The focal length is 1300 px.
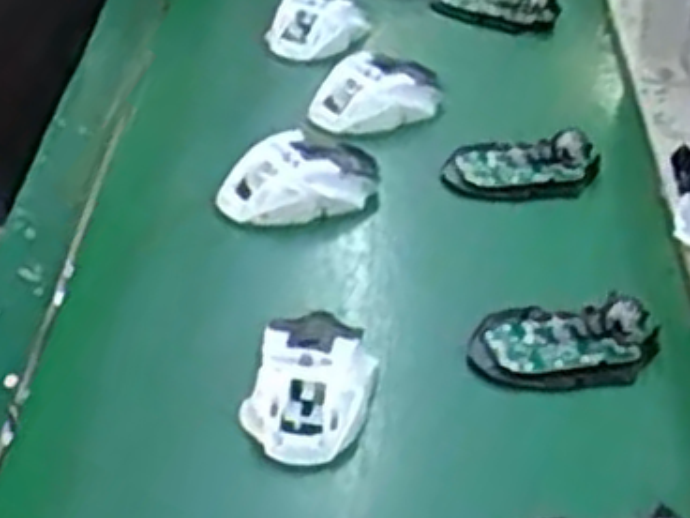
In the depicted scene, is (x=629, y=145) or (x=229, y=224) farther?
(x=629, y=145)

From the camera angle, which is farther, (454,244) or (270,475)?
(454,244)

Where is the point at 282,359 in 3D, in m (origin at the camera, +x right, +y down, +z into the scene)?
(-0.034, 0.055, 0.713)

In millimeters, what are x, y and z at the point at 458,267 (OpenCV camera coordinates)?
(74, 5, 839)

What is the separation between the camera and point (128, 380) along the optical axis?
0.80 meters

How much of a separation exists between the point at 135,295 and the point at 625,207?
1.133 feet

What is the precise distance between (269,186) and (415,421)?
198mm

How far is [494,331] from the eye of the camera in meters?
0.78

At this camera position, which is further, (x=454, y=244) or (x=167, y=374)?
(x=454, y=244)

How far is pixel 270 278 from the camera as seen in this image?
0.84 m

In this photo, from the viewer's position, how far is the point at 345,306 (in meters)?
0.81

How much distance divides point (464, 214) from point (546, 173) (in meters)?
0.07

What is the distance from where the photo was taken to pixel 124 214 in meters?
0.96

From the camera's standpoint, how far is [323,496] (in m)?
0.68

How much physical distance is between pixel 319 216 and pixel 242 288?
7.6cm

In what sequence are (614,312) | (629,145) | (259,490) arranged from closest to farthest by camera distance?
1. (259,490)
2. (614,312)
3. (629,145)

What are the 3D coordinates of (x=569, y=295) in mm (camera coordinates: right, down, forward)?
(138, 22, 794)

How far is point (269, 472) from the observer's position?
69.1 cm

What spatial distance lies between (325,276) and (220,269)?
73mm

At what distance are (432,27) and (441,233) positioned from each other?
317mm

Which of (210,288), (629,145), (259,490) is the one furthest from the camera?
(629,145)

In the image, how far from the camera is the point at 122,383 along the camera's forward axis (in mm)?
794

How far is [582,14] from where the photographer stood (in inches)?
45.79
